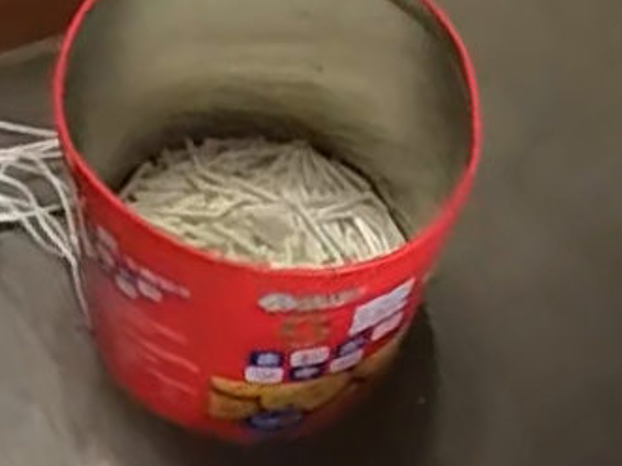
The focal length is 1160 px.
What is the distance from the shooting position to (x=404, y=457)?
0.501 metres

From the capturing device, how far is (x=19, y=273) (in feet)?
1.793

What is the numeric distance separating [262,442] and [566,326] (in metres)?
0.148

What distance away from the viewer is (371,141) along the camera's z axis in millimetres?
563

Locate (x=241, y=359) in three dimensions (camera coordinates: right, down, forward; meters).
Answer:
(-0.026, 0.047, 0.433)

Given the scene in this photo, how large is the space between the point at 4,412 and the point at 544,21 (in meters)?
0.344

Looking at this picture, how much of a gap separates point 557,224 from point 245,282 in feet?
0.753

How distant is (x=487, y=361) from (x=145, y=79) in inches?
7.84

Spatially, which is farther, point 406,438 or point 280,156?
point 280,156

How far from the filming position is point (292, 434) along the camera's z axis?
0.506 metres

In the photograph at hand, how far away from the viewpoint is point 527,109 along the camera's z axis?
0.586 meters

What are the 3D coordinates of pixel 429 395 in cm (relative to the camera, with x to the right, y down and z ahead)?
(5.1, 7.0, 51.1)

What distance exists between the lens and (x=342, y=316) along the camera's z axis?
1.341 feet

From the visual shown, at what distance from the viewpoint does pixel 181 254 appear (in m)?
0.385

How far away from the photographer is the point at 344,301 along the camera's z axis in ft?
1.302

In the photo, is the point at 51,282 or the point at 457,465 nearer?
the point at 457,465

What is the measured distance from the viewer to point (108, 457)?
504mm

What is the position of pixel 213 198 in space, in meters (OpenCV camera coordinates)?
(-0.046, -0.016, 0.545)

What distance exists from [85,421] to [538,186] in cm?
24.0

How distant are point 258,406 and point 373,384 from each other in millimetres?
66

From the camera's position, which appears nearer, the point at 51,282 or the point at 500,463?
the point at 500,463
